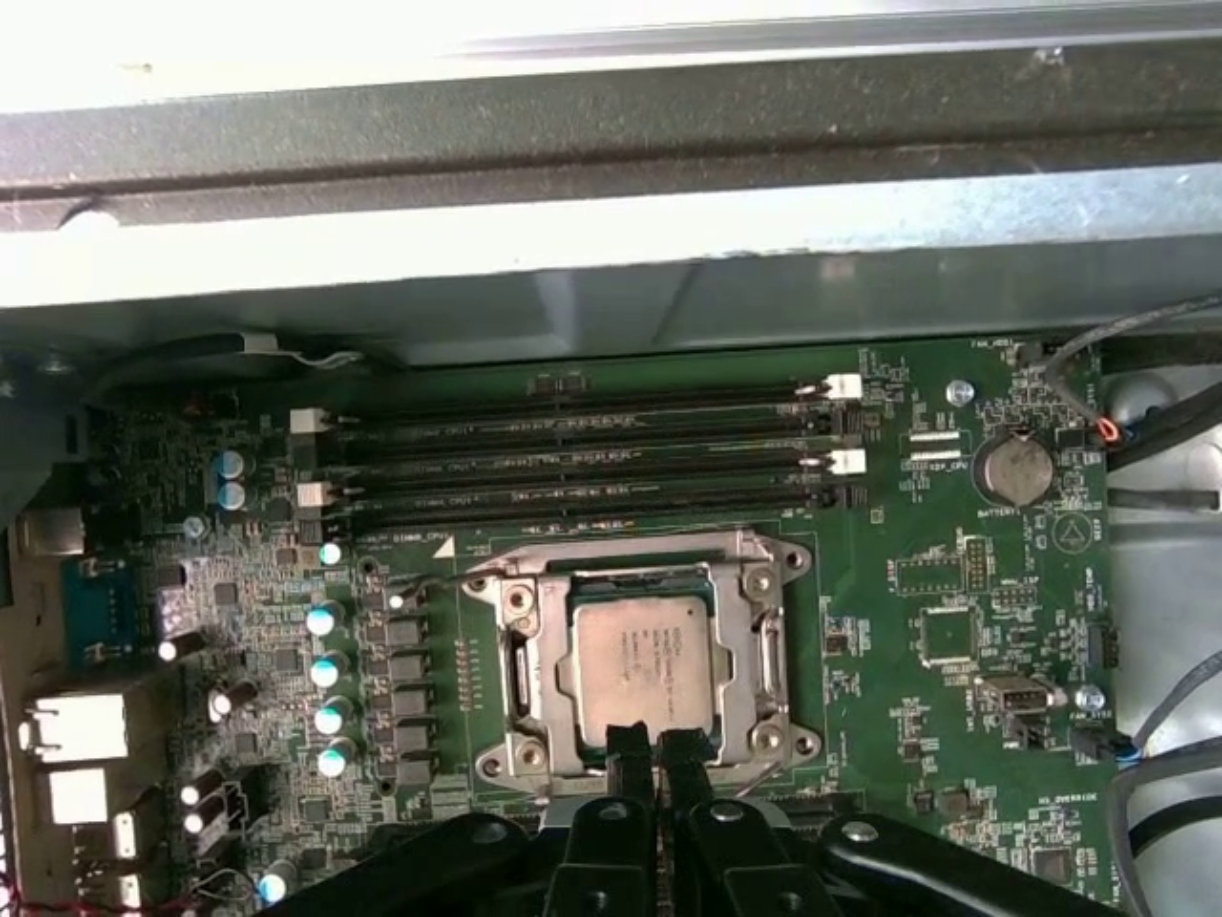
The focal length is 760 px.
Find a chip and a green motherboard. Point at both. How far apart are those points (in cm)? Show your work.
Chip: pixel (226, 591), depth ≈ 22.1 cm
Green motherboard: pixel (913, 488), depth ≈ 22.4 cm
Offset in the image plane ≈ 20.6 cm
Depth offset = 22.4 - 22.1 = 0.3 cm
Total distance = √(offset in the image plane² + depth offset²) = √(20.6² + 0.3²) = 20.6 cm
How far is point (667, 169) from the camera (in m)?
0.074
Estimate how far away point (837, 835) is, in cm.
10.4
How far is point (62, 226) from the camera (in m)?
0.074
